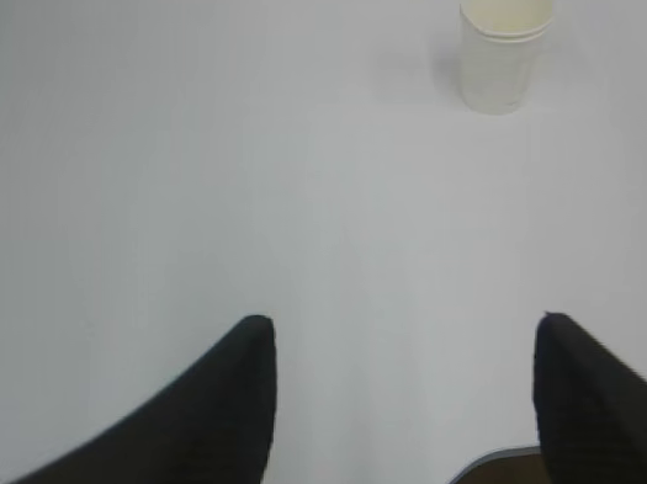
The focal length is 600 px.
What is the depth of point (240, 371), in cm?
9.5
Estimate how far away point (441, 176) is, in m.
0.45
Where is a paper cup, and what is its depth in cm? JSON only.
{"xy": [505, 10], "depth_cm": 47.7}
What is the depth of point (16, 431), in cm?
34.0
